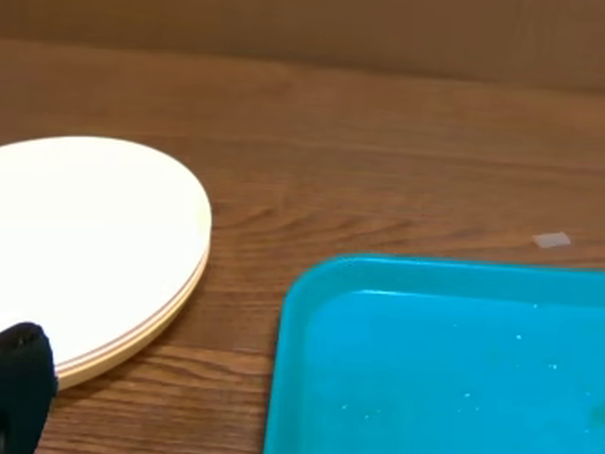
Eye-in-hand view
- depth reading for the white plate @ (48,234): 14 in
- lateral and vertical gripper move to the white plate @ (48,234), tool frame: 7 in to the left, 5 in down
